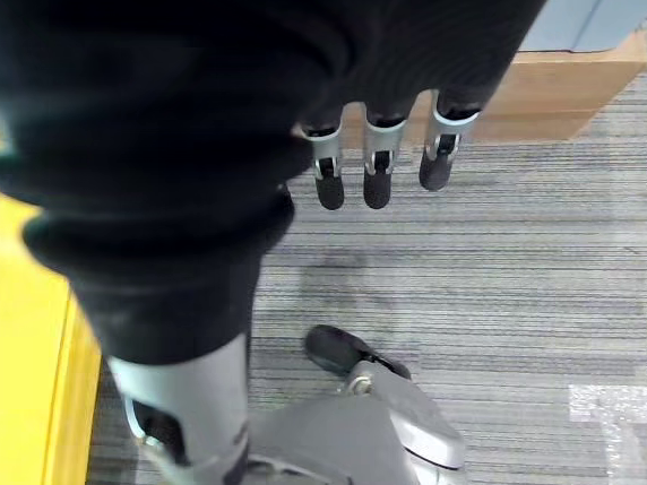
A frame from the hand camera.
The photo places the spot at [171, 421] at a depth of 6.7cm.
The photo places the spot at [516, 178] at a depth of 56.9cm.
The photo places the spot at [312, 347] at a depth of 52.3cm.
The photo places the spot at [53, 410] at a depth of 35.3cm.
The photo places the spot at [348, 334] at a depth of 52.5cm.
